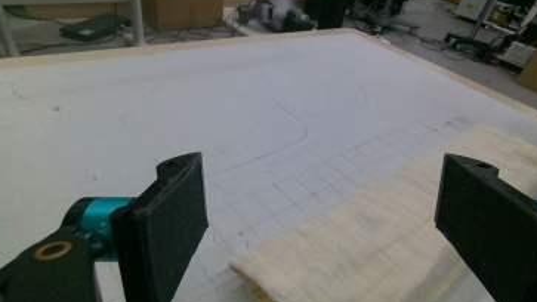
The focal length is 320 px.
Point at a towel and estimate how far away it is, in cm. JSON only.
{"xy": [349, 274], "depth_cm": 16.3}
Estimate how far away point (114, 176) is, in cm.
22.5
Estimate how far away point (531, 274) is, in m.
0.063
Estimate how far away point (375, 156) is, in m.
0.303
